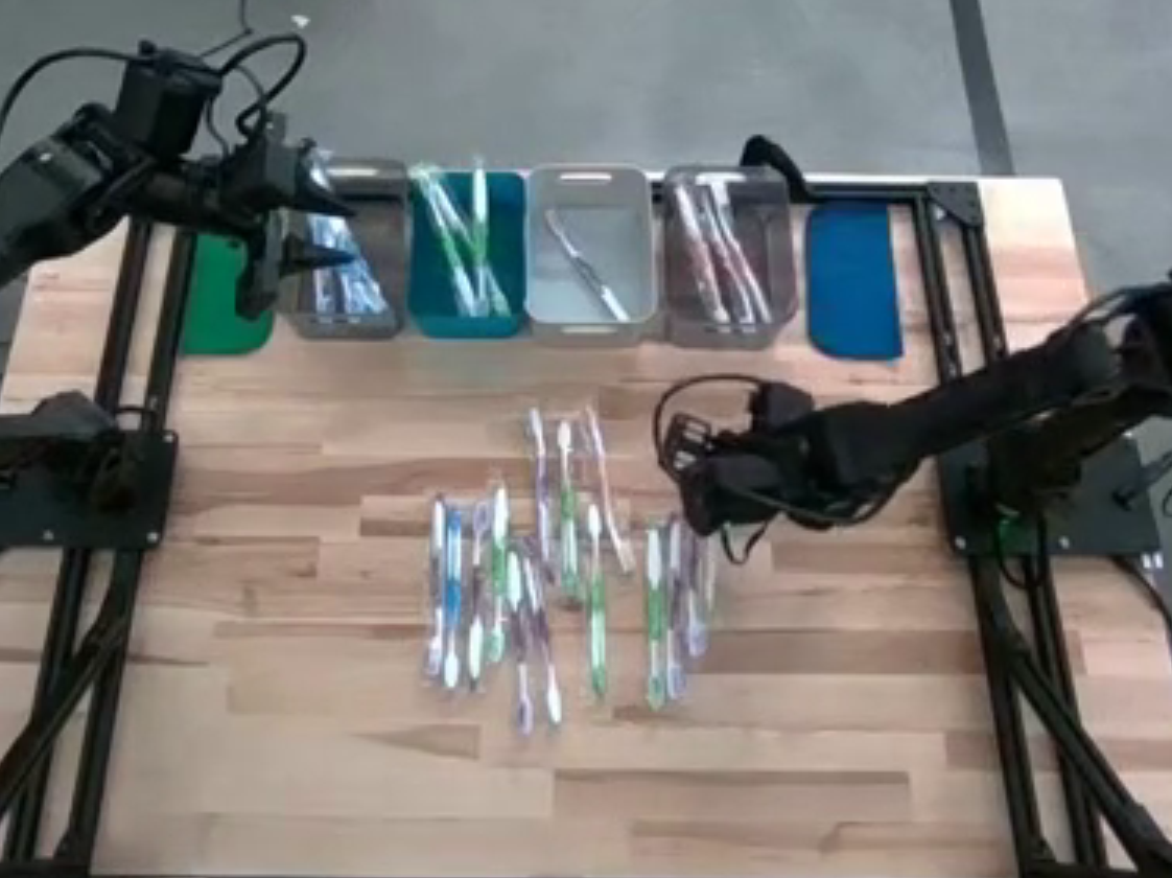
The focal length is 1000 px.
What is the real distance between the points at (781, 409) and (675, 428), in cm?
9.9
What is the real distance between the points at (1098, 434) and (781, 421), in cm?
25.3
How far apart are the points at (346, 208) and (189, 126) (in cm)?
16.7
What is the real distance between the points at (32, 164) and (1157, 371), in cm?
82.1
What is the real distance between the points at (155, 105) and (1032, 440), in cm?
78.7
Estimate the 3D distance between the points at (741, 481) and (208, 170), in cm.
49.7
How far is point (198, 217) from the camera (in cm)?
81.2
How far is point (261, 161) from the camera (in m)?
0.783
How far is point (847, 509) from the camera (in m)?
0.776
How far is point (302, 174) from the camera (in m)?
0.872
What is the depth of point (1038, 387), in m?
0.692
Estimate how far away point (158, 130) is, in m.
0.760
